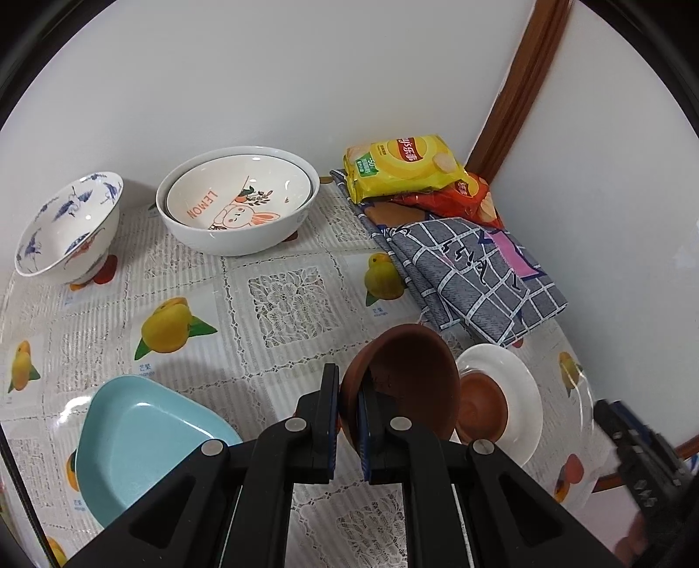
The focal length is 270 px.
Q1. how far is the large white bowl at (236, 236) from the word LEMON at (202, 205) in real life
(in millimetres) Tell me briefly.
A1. Straight line: 133 millimeters.

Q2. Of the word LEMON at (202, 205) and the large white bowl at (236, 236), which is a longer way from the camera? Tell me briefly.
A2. That would be the word LEMON.

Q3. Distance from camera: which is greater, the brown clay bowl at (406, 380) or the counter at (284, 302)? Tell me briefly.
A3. The counter sits farther back.

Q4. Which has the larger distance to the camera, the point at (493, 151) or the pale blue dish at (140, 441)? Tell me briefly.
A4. The point at (493, 151) is farther.

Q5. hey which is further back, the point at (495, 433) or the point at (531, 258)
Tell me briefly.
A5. It's the point at (531, 258).

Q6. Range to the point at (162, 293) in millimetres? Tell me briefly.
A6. Looks like 242 millimeters.

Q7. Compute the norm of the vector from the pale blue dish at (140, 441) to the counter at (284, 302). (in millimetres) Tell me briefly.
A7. roughly 195 millimeters

